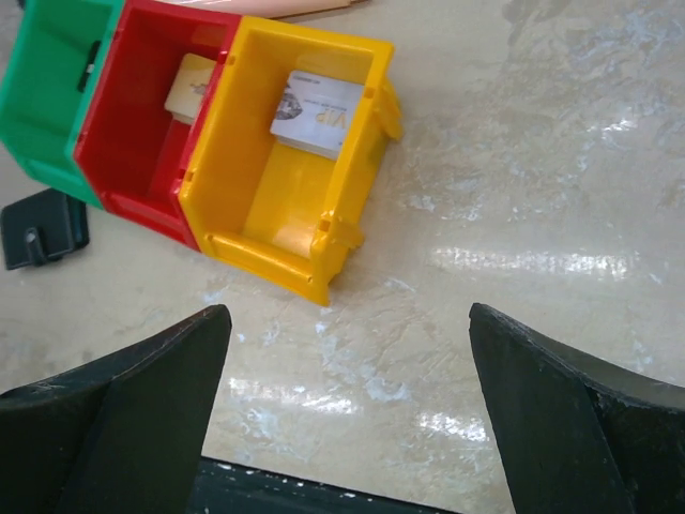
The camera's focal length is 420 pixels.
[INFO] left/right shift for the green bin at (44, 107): 303 mm to the left
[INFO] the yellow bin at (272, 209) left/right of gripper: left
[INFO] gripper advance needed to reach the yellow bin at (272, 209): 187 mm
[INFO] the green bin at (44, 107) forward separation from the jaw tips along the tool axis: 300 mm
